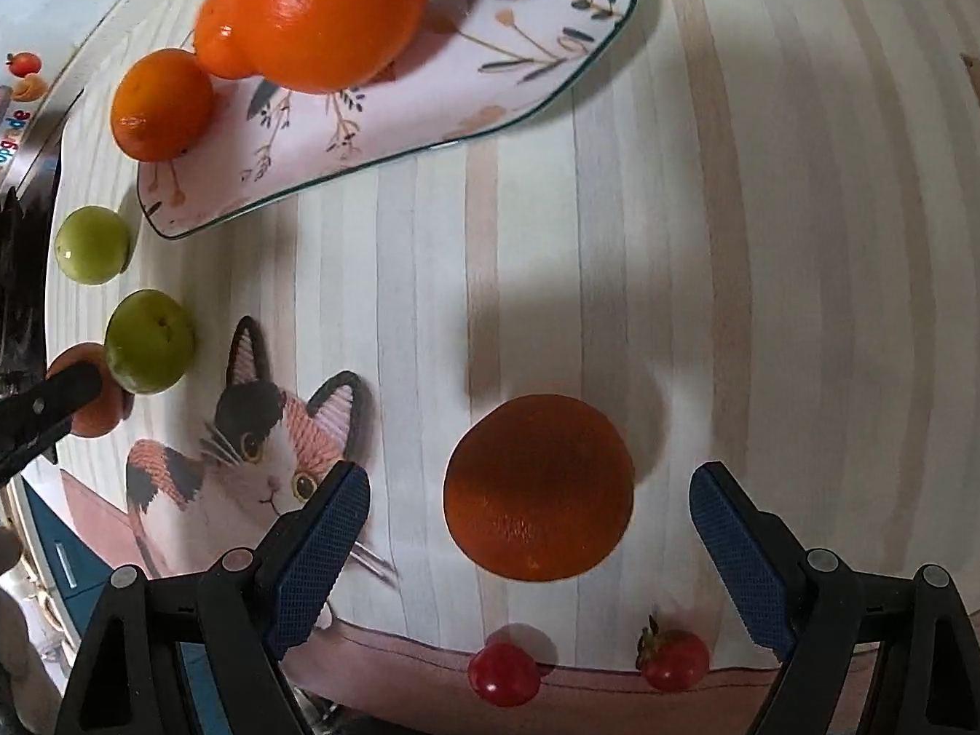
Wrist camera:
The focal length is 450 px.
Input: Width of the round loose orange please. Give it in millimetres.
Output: Roughly 53 millimeters.
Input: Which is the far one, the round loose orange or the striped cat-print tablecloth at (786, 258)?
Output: The striped cat-print tablecloth is more distant.
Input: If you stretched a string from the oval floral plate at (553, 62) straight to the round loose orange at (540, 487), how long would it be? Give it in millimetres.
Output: They're about 135 millimeters apart.
